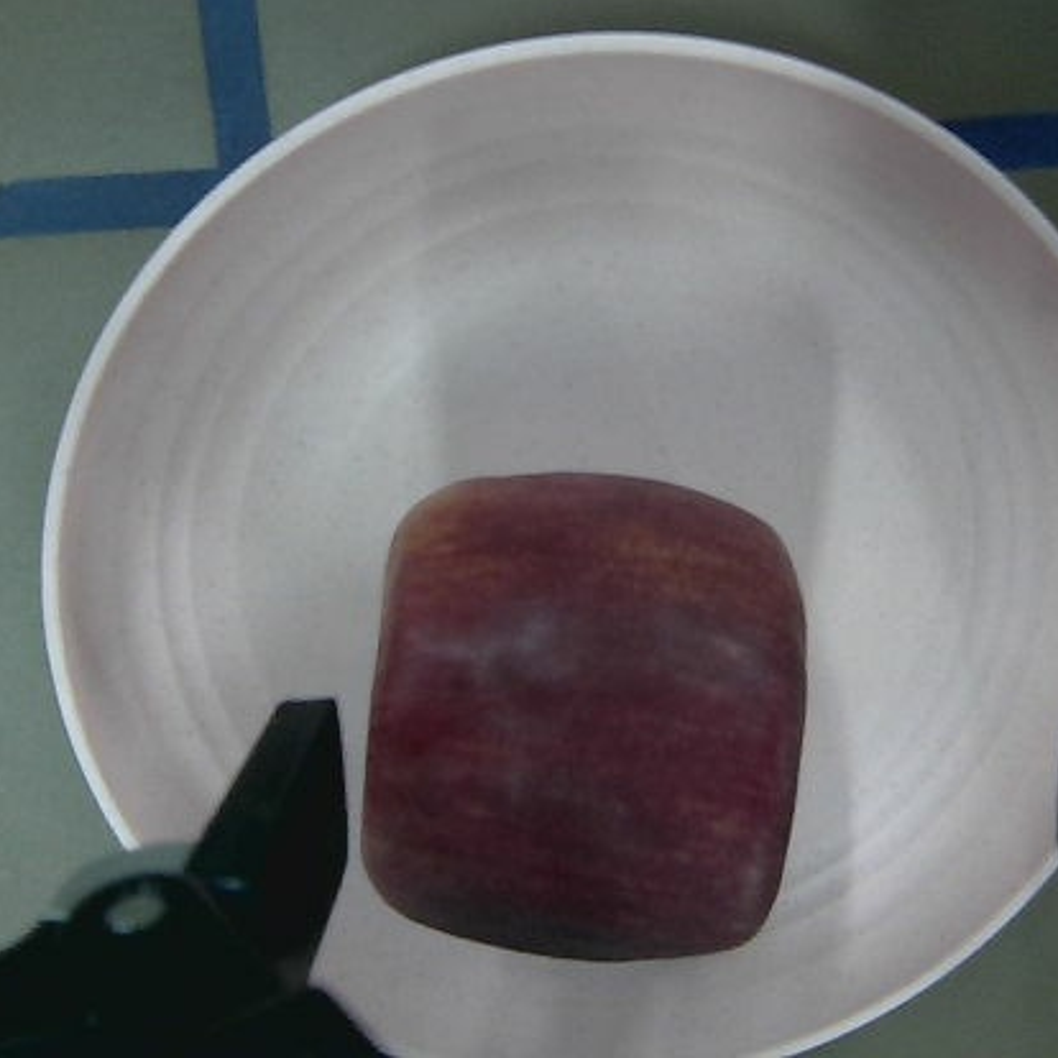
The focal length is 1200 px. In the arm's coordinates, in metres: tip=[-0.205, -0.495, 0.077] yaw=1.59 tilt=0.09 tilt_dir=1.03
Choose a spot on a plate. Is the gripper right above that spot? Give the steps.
Plate: pixel (619, 267)
Spot straight below the gripper: (699, 729)
Error right in the picture ≈ -0.005 m
Error up in the picture ≈ 0.054 m
Picture right, in the arm's axes = (cos(yaw), sin(yaw)) = (cos(1.59), sin(1.59)) = (-0.019, 1.000)
Picture up, in the arm's axes = (-sin(yaw), cos(yaw)) = (-1.000, -0.019)
Move = error right × picture right + error up × picture up = -0.005 × (-0.019, 1.000) + 0.054 × (-1.000, -0.019) = (-0.054, -0.006) m
Target = tip + move = (-0.205, -0.495) + (-0.054, -0.006) = (-0.259, -0.501) m
Length of the move = √((-0.054)² + (-0.006)²) = 0.054 m
Lined up (within 0.02 m)? 0.054 ≥ 0.02, so no
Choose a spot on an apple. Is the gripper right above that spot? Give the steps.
Apple: pixel (581, 752)
Spot straight below the gripper: (699, 729)
Error right in the picture ≈ -0.016 m
Error up in the picture ≈ -0.002 m
Picture right, in the arm's axes = (cos(yaw), sin(yaw)) = (cos(1.59), sin(1.59)) = (-0.019, 1.000)
Picture up, in the arm's axes = (-sin(yaw), cos(yaw)) = (-1.000, -0.019)
Move = error right × picture right + error up × picture up = -0.016 × (-0.019, 1.000) + (-0.002) × (-1.000, -0.019) = (0.002, -0.016) m
Target = tip + move = (-0.205, -0.495) + (0.002, -0.016) = (-0.203, -0.511) m
Length of the move = √(0.002² + (-0.016)²) = 0.016 m
Lined up (within 0.02 m)? 0.016 < 0.02, so yes
